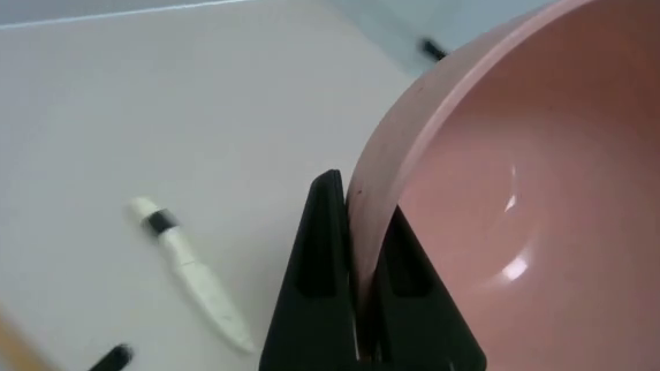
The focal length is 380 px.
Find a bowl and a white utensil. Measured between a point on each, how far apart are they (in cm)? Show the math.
Bowl: at (532, 203), depth ≈ 15.6 cm
White utensil: at (190, 272), depth ≈ 38.1 cm
Offset across the image ≈ 23.0 cm
Depth offset = 38.1 − 15.6 = 22.5 cm
Straight-line distance = √(offset across the image² + depth offset²) = √(23.0² + 22.5²) = 32.2 cm
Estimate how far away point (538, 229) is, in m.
0.159
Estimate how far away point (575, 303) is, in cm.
15.4
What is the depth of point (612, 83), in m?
0.126
